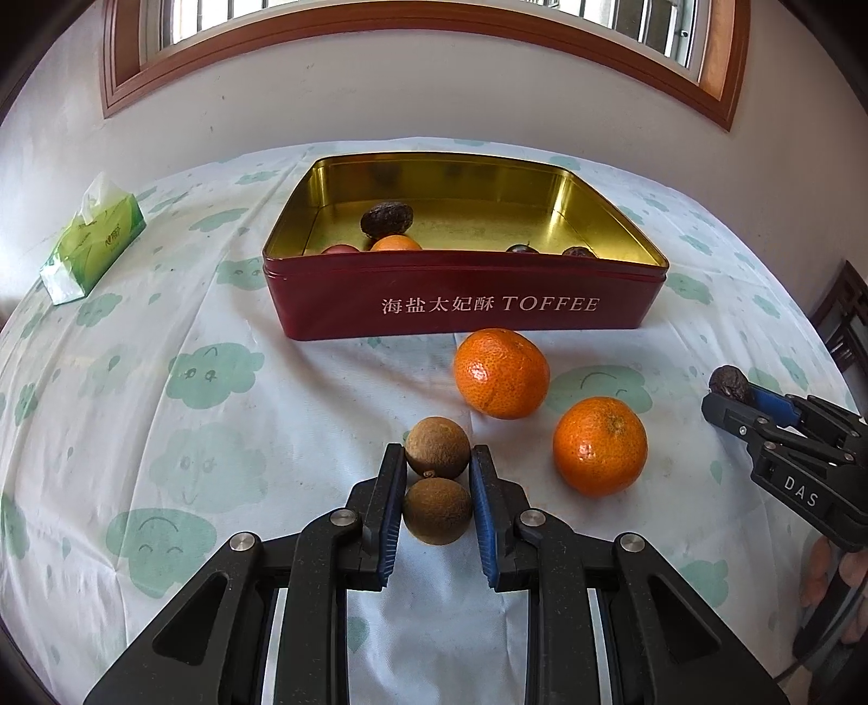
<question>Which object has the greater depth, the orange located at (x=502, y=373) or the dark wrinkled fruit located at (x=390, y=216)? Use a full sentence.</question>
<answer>Of the orange located at (x=502, y=373) and the dark wrinkled fruit located at (x=390, y=216), the one farther from the camera is the dark wrinkled fruit.</answer>
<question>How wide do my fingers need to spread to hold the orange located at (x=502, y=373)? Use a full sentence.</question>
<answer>To fit around the orange located at (x=502, y=373), the fingers should spread 0.042 m.</answer>
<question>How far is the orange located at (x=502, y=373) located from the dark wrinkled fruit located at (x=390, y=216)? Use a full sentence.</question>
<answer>The orange located at (x=502, y=373) and the dark wrinkled fruit located at (x=390, y=216) are 0.148 m apart.</answer>
